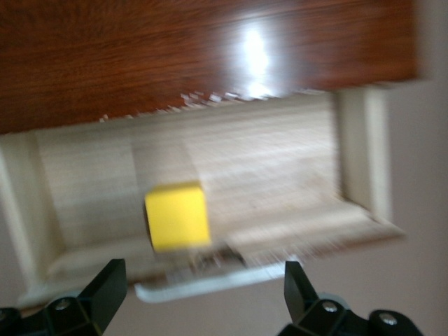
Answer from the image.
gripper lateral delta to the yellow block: 1.3 inches left
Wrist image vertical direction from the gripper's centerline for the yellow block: up
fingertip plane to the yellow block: 3.1 inches
